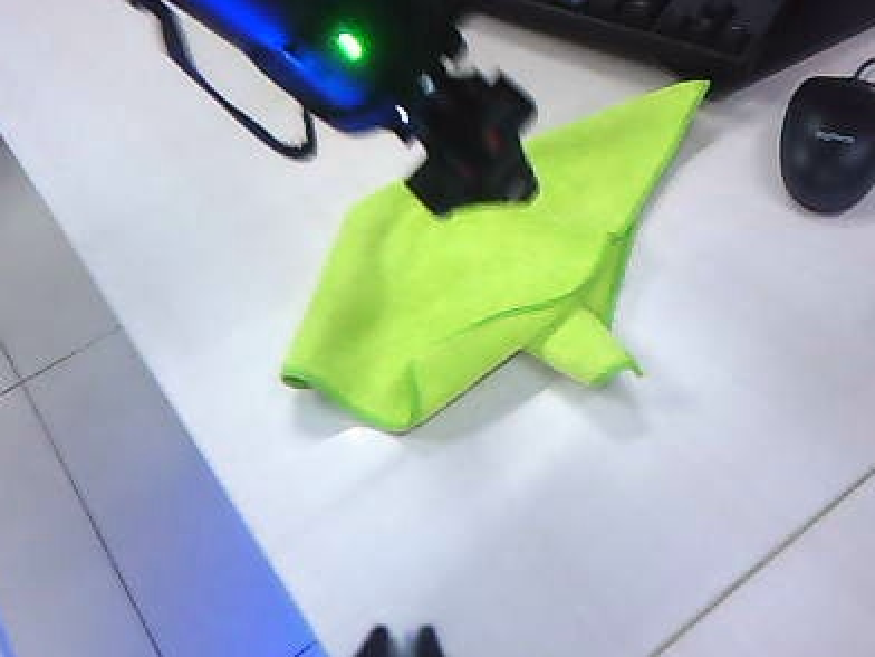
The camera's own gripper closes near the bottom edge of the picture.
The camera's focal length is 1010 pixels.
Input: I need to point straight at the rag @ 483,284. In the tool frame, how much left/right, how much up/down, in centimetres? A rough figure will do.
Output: left by 1; down by 22
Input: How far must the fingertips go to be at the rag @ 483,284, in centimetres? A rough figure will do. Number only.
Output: 45
